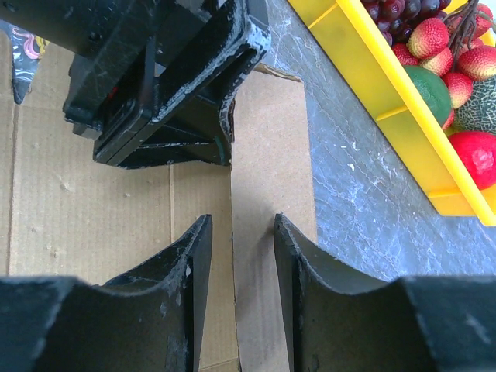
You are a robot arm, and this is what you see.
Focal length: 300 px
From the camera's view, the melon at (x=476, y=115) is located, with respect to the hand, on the right.
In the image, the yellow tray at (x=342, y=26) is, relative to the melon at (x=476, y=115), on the left.
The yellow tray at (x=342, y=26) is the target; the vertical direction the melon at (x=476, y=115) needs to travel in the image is up.
